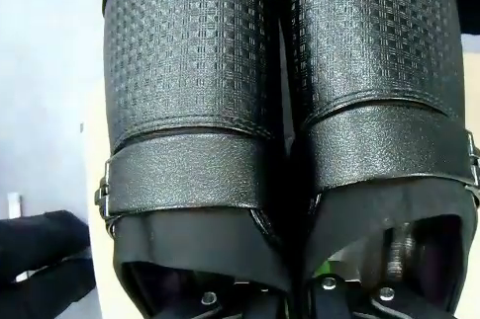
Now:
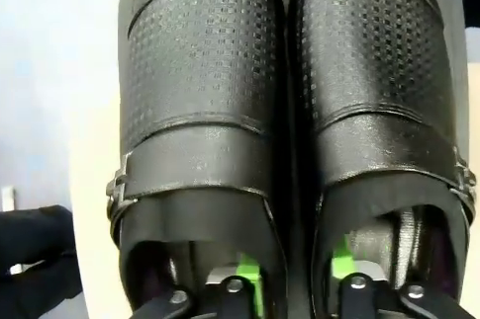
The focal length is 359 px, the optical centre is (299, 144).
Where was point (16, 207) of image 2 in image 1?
[22, 214]
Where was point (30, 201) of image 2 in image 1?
[35, 207]
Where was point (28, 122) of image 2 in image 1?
[35, 131]
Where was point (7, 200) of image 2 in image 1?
[13, 207]
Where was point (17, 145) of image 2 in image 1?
[24, 152]
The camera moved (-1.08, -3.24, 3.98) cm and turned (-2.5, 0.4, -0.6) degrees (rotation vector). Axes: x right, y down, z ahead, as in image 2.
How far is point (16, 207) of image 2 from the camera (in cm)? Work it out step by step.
Same point in image 1: (22, 214)
Lens distortion: too large to triangulate
Depth ≈ 106.4 cm
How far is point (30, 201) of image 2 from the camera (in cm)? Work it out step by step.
Same point in image 1: (35, 207)
Lens distortion: too large to triangulate
Depth ≈ 107.0 cm
